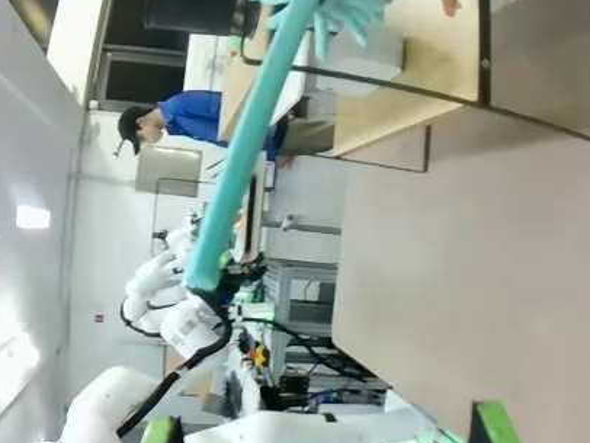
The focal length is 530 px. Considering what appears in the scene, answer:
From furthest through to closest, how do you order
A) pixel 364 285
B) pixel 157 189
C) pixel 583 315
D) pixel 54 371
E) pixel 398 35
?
pixel 157 189, pixel 54 371, pixel 364 285, pixel 398 35, pixel 583 315

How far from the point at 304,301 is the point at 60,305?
3946 mm

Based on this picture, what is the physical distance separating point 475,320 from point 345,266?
21.71 inches

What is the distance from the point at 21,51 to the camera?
12.044 ft

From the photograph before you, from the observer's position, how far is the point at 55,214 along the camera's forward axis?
17.640ft

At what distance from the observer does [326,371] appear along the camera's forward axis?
2648 millimetres

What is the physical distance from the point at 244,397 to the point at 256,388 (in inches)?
5.95

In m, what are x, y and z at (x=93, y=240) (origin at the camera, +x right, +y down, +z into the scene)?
(-2.482, 0.198, 6.122)

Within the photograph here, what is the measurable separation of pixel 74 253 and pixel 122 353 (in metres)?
1.380

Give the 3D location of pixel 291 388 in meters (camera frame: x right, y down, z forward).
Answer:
(-0.019, 0.844, 2.549)

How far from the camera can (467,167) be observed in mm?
721

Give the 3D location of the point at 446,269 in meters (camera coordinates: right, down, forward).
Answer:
(0.225, 0.069, 0.748)

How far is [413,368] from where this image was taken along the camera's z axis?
0.814m

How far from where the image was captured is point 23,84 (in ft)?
12.718

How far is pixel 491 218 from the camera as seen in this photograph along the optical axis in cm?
64.8

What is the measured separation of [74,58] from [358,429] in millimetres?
6146

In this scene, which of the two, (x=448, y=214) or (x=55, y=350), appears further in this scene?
(x=55, y=350)

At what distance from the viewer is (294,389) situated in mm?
2552

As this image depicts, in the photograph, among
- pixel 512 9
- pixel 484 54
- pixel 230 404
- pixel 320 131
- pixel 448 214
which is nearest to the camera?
pixel 484 54

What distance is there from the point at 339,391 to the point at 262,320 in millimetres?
597

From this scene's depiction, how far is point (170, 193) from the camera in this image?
21.018 feet

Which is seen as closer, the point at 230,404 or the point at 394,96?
the point at 394,96

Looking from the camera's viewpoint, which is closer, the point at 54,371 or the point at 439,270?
the point at 439,270
